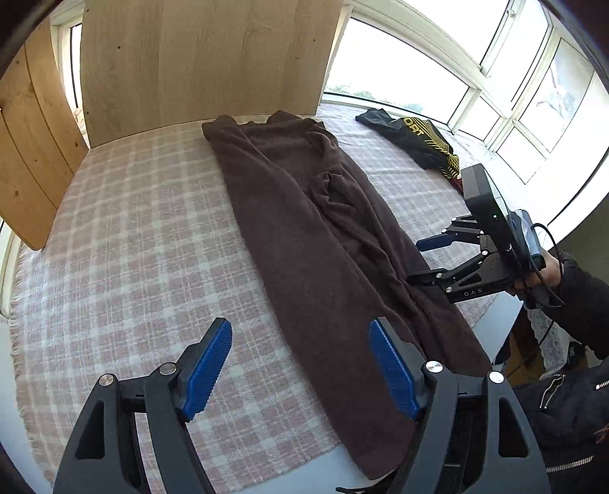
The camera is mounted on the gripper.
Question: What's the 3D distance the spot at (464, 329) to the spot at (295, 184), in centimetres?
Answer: approx. 26.4 centimetres

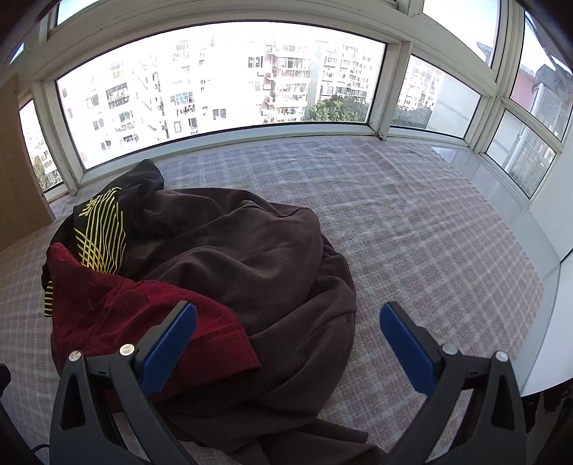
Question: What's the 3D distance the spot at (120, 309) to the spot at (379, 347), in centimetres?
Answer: approx. 25.2 centimetres

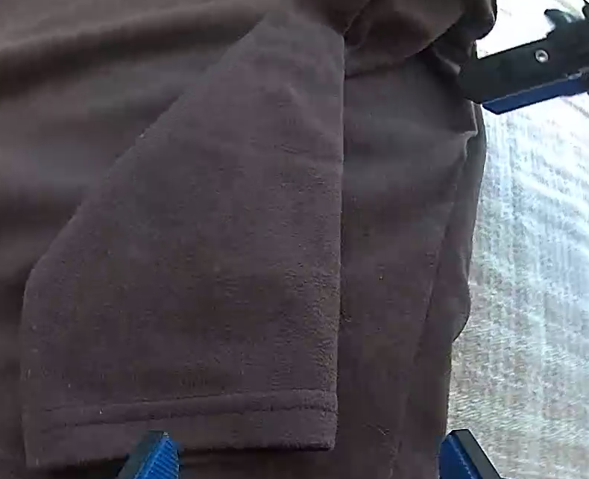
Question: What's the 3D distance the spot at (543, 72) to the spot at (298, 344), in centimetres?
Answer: approx. 15.0 centimetres

